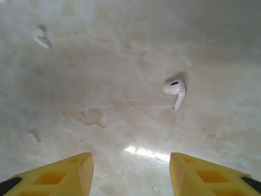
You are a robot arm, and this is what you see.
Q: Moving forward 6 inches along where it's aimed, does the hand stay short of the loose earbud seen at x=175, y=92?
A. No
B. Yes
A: A
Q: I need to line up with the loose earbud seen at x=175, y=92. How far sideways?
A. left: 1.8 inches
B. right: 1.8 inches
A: B
